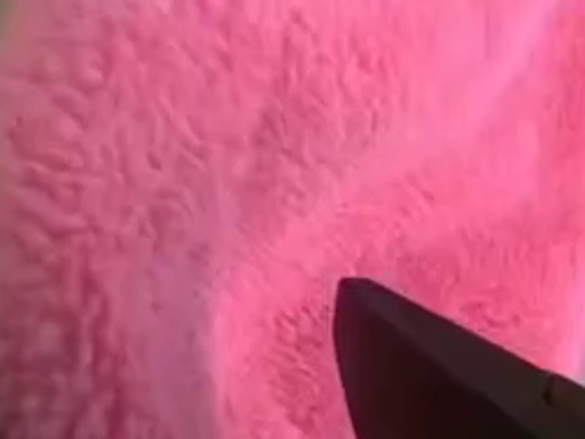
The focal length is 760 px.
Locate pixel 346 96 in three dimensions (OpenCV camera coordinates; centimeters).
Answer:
(0.9, -2.1, 13.3)

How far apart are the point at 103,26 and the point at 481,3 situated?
3.18 inches

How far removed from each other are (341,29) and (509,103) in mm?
49

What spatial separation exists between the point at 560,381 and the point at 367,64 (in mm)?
69

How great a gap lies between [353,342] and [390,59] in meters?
0.056

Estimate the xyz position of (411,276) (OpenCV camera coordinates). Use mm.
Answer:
(22, 11, 158)

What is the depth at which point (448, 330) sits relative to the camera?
0.308 feet

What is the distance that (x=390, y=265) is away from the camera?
0.506ft

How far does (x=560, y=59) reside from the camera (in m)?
0.170

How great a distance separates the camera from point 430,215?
0.157 meters

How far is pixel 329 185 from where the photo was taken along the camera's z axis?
137mm

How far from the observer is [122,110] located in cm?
10.0

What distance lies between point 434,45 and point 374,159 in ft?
0.080

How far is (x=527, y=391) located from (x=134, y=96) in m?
0.059

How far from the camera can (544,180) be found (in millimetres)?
173

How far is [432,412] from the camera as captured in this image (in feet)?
0.280

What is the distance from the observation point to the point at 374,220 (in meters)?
0.148

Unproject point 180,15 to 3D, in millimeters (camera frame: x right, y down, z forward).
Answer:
(-16, -29, 107)
